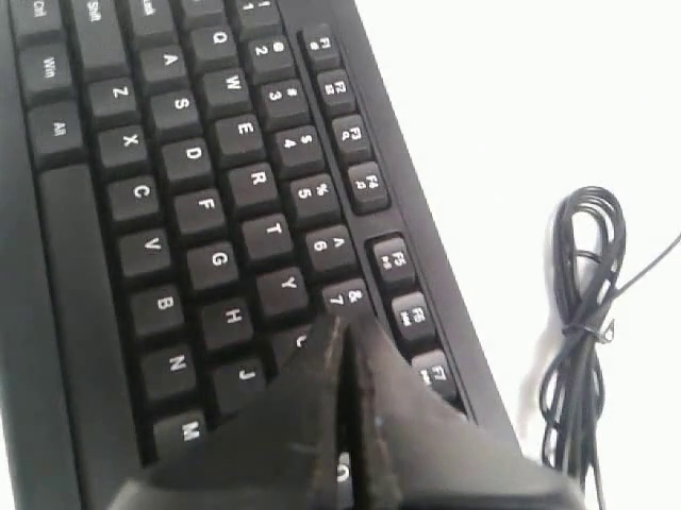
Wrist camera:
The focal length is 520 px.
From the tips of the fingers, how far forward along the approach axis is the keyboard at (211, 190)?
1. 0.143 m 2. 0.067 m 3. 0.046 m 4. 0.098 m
2
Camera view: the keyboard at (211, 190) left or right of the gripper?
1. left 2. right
1
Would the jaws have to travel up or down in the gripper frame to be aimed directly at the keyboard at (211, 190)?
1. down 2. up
2
